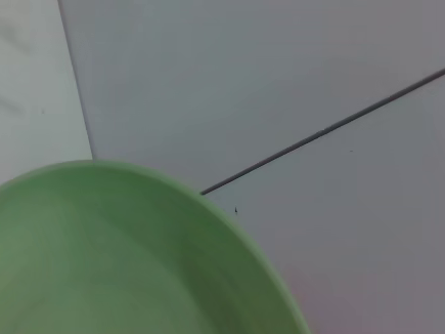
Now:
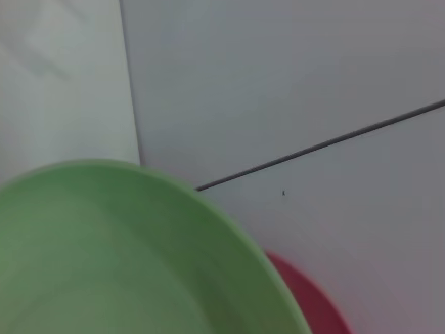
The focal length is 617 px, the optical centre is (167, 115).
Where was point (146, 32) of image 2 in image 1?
[94, 59]
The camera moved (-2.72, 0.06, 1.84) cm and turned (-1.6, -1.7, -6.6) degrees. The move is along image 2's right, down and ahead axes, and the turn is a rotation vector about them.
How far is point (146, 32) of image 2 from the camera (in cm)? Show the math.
Match in image 1: (94, 59)
Lens distortion: small
Corrected for the turn = (94, 59) rotated by (1.6, 1.7, 6.6) degrees = (120, 35)
Shift in x = 120 - 146 = -26 px
Pixels from centre = 120 - 167 = -47 px
Depth = (focal length × move right - pixels from centre × move ahead) / shift = (617 × (-2.72) - (-47) × 1.84) / (-26) = (-1678.24 - (-86.48)) / (-26) = -1591.76 / (-26) = 61.2 cm
